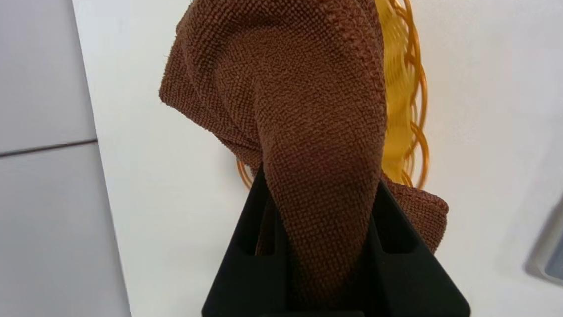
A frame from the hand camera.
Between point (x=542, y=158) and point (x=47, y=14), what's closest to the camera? Point (x=542, y=158)
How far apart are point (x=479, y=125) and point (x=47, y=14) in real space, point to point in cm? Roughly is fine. 36 centimetres
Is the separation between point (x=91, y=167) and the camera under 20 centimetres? Nope
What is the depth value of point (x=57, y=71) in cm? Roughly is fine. 29 centimetres
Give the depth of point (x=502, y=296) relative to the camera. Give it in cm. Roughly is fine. 22 centimetres
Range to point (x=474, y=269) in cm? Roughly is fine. 23 centimetres
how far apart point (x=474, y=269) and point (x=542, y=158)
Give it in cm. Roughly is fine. 9 centimetres
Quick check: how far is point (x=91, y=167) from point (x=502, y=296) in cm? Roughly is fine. 38 centimetres
